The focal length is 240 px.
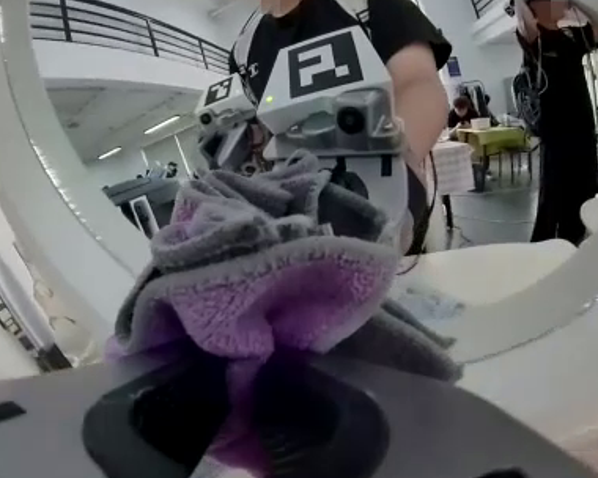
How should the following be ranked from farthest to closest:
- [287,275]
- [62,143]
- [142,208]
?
[142,208], [62,143], [287,275]

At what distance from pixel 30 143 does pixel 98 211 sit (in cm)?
7.8

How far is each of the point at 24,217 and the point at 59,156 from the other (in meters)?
0.059

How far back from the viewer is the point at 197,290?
7.4 centimetres

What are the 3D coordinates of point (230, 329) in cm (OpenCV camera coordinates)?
(-2.3, 3.2, 7.9)

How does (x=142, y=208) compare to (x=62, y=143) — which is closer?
(x=62, y=143)

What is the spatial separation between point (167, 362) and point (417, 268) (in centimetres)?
52.2

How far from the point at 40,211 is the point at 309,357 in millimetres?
178

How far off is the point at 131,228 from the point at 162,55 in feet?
13.099

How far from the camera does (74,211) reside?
115 mm

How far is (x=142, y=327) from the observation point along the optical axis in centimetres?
7.0

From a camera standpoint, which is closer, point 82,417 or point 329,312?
point 82,417

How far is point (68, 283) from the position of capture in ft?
0.318

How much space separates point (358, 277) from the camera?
0.083 metres

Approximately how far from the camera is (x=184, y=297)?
7.2 centimetres

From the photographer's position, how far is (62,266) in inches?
3.81

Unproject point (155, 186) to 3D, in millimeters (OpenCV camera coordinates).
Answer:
(-494, -183, 711)

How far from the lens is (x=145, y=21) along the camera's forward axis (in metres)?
2.126

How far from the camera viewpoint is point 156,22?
7.488 ft

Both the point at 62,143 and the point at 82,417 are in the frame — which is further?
the point at 62,143

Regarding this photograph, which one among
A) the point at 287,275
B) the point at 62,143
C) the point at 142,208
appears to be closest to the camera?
the point at 287,275

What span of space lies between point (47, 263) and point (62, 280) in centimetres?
1.5

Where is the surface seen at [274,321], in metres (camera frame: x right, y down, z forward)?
(-0.008, 0.031, 0.086)
